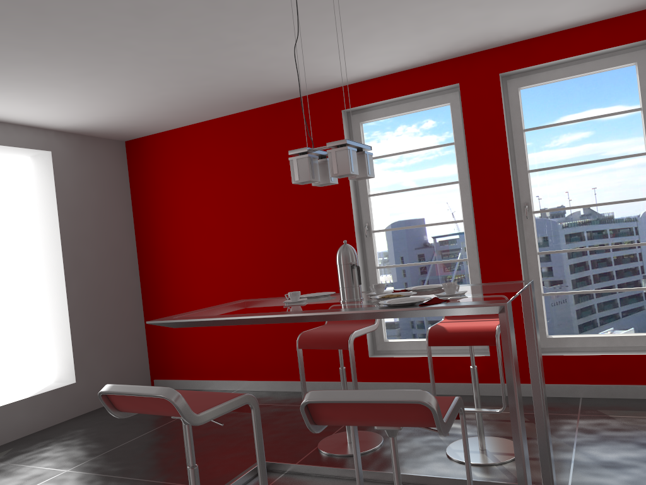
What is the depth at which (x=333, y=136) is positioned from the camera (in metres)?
4.79

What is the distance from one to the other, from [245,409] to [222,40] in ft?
7.51

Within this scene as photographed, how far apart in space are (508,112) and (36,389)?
4.59 meters

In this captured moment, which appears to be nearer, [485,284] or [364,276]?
[485,284]

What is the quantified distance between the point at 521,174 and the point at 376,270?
1.40m

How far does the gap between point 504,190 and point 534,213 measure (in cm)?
29

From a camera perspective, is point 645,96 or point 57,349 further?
point 57,349

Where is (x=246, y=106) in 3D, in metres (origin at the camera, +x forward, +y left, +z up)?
(5.04, 0.68, 1.22)

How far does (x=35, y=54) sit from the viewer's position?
11.0 ft

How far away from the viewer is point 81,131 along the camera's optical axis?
5274 mm

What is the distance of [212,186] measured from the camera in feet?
17.7

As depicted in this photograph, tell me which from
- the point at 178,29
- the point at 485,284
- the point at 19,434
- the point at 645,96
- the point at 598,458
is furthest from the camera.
the point at 19,434

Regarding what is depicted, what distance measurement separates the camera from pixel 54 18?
2.91m

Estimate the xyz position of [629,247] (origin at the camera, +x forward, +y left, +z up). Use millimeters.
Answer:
(3930, -2151, -33)

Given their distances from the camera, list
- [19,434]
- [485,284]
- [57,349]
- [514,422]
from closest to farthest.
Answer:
[514,422] → [485,284] → [19,434] → [57,349]

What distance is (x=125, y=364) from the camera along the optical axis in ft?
18.3

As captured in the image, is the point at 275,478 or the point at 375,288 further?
the point at 275,478

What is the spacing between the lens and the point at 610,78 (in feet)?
12.9

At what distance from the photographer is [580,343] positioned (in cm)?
408

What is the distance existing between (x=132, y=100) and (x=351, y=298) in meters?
2.86

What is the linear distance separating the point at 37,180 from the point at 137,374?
2121mm

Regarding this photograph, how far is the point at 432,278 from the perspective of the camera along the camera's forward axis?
458 cm

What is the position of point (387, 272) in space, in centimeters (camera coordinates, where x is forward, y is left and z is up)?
(475, -55, -25)
